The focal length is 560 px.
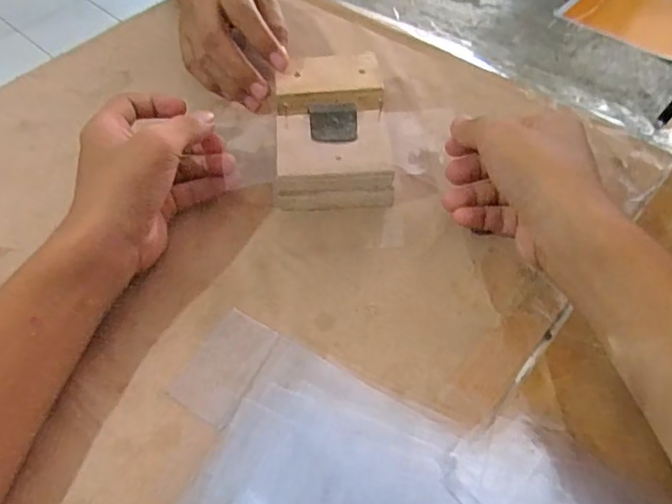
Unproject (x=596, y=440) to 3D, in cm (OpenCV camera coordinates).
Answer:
(13.5, 9.7, 28.8)

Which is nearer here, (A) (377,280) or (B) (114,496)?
(B) (114,496)

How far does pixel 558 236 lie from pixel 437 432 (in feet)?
0.389

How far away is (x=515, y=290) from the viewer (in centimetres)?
34.0

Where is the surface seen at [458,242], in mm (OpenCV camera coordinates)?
(80, -6, 365)

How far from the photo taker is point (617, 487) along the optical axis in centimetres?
27.2

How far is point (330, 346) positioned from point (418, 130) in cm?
19.8

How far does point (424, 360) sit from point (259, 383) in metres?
0.093

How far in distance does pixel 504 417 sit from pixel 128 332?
0.721ft

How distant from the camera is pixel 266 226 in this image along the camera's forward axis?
381 mm

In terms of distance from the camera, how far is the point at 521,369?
31.1cm

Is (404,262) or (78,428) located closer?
(78,428)

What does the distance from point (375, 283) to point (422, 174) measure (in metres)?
0.105

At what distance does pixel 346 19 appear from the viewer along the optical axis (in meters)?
0.535

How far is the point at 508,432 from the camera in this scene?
28.8 cm

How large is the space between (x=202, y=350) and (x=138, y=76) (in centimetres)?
28.4

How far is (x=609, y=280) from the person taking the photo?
0.270 metres

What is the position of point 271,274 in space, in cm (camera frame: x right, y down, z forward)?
(-4.1, 1.4, 35.7)

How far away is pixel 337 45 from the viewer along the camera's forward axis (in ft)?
1.637

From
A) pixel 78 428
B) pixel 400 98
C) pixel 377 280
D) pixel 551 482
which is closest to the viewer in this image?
pixel 551 482

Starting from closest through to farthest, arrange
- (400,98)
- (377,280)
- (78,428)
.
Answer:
(78,428) → (377,280) → (400,98)

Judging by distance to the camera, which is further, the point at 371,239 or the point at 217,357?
the point at 371,239

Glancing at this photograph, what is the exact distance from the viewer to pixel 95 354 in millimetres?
326
